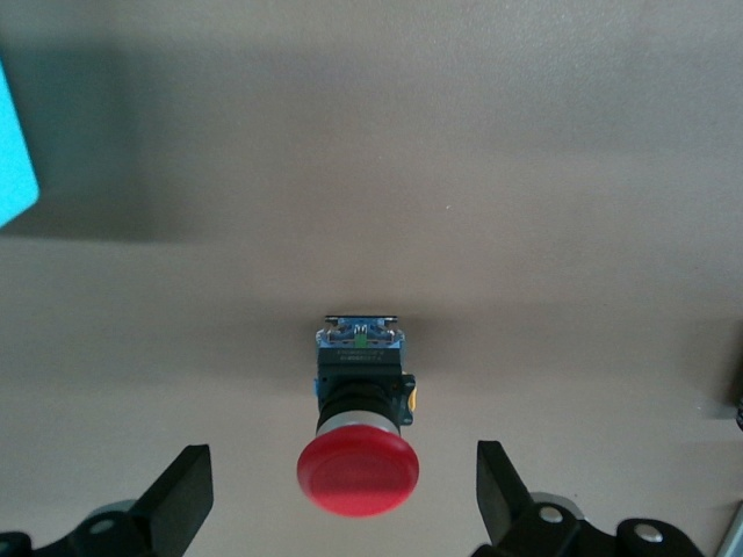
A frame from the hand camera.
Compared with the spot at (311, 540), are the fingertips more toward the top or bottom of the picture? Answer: top
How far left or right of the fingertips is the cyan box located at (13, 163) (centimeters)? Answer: 11.3 centimeters left
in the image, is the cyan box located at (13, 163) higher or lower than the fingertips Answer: higher
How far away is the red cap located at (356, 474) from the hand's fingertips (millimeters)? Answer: 14 millimeters
